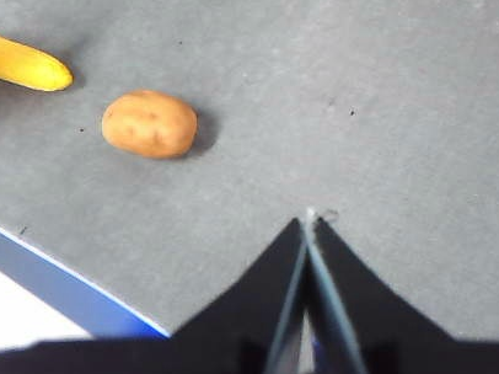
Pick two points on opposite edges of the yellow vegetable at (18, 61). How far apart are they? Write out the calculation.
Real span ≈ 4.0 cm
Endpoints: (11, 81), (24, 46)
Span in pixels = √((24 − 11)² + (81 − 46)²) = 37 px
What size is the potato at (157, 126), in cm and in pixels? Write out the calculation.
Real span ≈ 8.6 cm
Endpoints: (107, 109), (193, 138)
Span in pixels = √((193 − 107)² + (138 − 109)²) = 91 px
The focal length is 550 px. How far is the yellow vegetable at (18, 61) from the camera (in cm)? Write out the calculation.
Depth = focal length × real span ÷ span in pixels = 550 × 4.0 ÷ 37 = 59.5 cm
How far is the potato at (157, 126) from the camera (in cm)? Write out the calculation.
Depth = focal length × real span ÷ span in pixels = 550 × 8.6 ÷ 91 = 52.0 cm
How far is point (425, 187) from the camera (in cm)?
50.1
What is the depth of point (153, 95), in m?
0.52
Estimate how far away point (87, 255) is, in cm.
50.2
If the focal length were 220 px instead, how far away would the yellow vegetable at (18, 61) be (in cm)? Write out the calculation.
Depth = focal length × real span ÷ span in pixels = 220 × 4.0 ÷ 37 = 23.8 cm
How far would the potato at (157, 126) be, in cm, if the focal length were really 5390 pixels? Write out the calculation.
Depth = focal length × real span ÷ span in pixels = 5390 × 8.6 ÷ 91 = 509.4 cm
